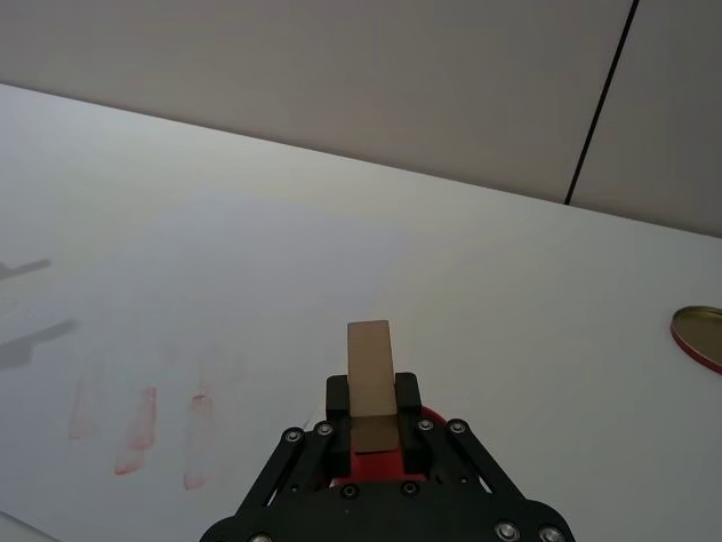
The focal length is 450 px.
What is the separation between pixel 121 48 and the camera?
0.547 metres

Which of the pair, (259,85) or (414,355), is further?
(259,85)

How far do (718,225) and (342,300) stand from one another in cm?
35.8

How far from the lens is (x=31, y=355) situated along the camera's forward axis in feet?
0.848

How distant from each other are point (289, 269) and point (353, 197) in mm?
127

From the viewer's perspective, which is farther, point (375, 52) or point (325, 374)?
point (375, 52)

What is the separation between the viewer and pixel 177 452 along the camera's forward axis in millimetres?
219

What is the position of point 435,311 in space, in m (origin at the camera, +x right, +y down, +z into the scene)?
(0.052, 0.028, 0.314)

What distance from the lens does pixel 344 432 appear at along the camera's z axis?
0.150m

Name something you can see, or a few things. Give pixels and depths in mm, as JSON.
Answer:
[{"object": "stamp", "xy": [372, 365], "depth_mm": 173}]

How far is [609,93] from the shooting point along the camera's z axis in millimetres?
385

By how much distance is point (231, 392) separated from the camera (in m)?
0.249

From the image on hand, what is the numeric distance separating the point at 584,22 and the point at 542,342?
0.871 feet

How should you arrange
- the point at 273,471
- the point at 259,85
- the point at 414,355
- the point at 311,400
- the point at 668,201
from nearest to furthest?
the point at 273,471
the point at 311,400
the point at 414,355
the point at 668,201
the point at 259,85

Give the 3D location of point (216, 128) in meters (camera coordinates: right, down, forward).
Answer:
(-0.181, -0.178, 0.561)

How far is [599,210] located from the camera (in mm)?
443

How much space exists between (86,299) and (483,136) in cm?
37.2

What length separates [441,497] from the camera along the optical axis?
106mm
